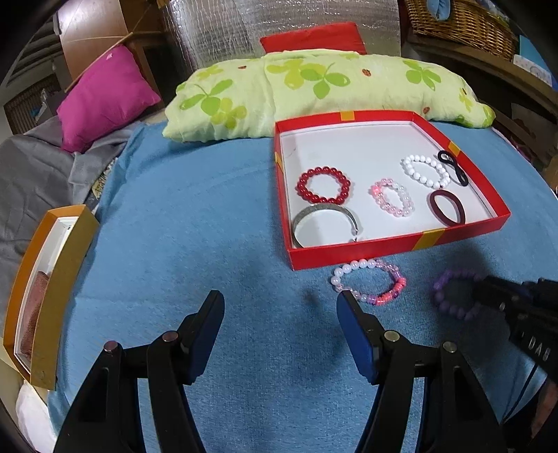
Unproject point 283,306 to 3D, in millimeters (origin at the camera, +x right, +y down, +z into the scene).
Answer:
(4, 55, 167)

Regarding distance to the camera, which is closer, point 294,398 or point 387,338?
point 387,338

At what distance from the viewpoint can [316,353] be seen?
14.1cm

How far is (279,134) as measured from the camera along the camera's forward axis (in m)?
0.331

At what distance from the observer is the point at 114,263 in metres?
0.241

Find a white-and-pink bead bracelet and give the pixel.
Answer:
(369, 282)

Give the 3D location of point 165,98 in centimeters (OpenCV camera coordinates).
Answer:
(-48.0, -59.4, 66.5)

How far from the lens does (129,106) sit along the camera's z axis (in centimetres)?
45.2

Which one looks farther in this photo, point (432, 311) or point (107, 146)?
point (107, 146)

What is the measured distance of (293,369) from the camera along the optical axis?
137 millimetres

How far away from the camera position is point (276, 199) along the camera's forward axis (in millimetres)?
246

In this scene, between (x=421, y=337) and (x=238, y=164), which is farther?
(x=238, y=164)

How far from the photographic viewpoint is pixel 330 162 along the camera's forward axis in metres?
0.263

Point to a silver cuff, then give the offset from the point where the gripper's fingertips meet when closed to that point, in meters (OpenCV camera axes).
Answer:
[324, 217], offset (0.046, -0.057, 0.080)

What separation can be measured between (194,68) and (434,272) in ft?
3.575

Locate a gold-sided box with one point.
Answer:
(66, 278)

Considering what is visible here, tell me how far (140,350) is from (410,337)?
17.4cm

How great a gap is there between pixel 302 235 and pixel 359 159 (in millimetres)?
145

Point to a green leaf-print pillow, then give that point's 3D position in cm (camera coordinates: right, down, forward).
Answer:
[314, 87], at (6.3, -27.3, 31.0)

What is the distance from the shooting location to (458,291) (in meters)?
0.136

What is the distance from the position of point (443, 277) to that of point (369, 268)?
73 mm

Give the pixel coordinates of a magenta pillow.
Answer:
[104,97]

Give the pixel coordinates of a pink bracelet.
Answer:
(392, 196)
